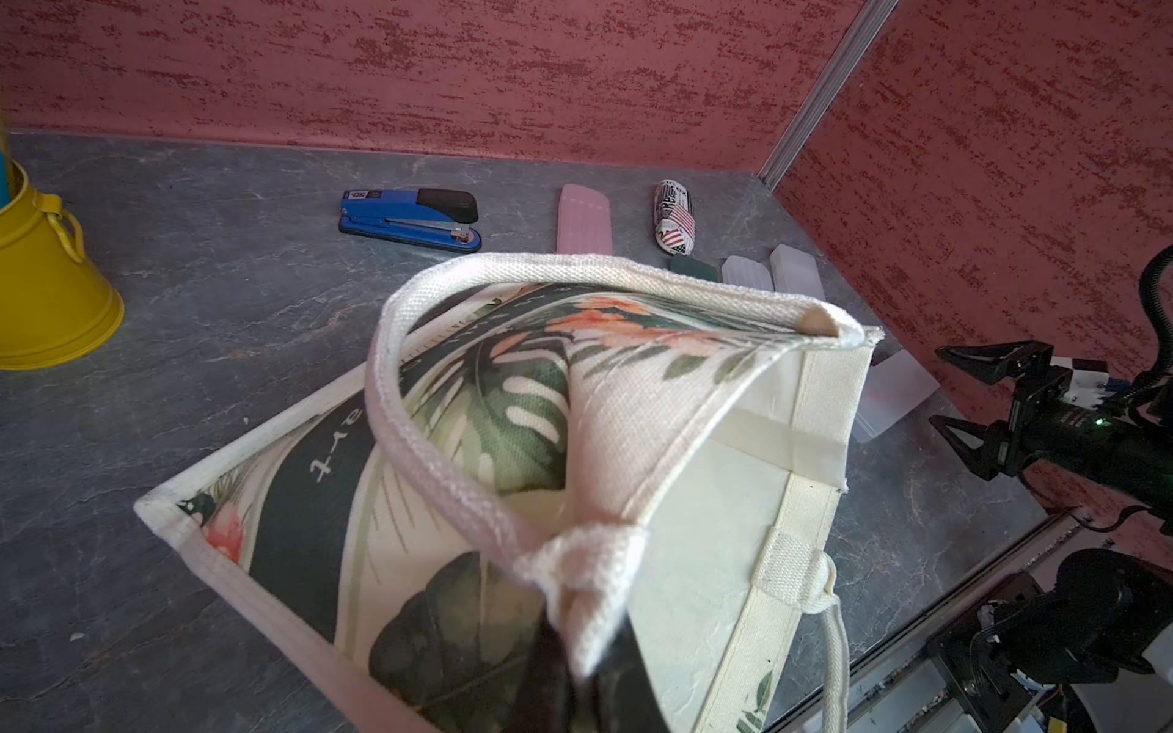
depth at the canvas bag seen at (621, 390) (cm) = 9.6
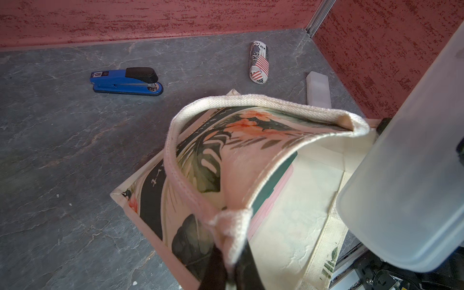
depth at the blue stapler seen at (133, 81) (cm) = 38.7
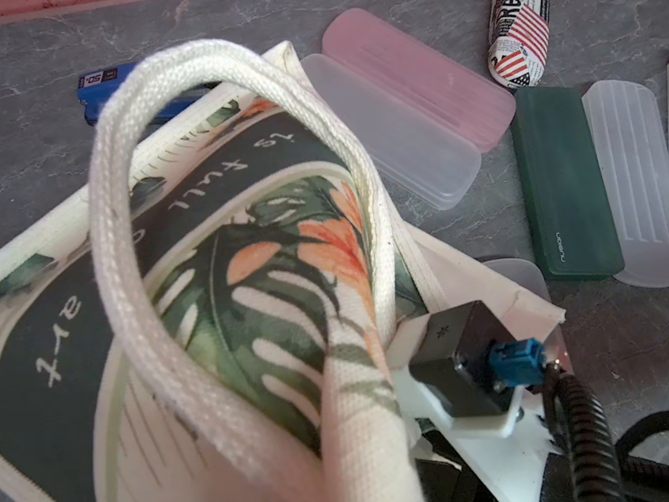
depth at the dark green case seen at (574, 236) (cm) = 38.8
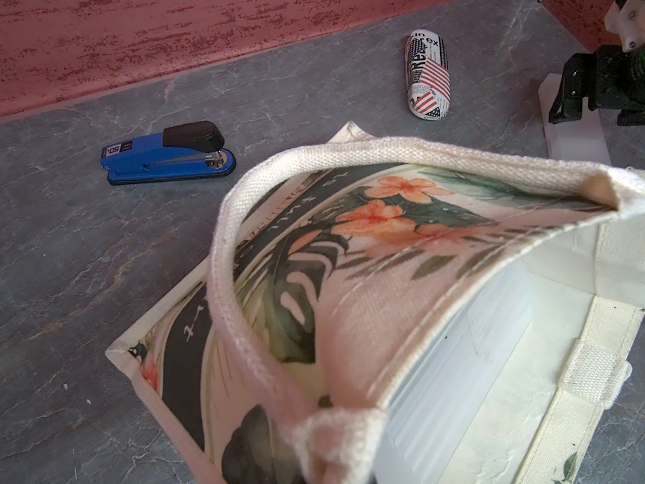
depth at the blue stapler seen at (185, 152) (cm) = 41.4
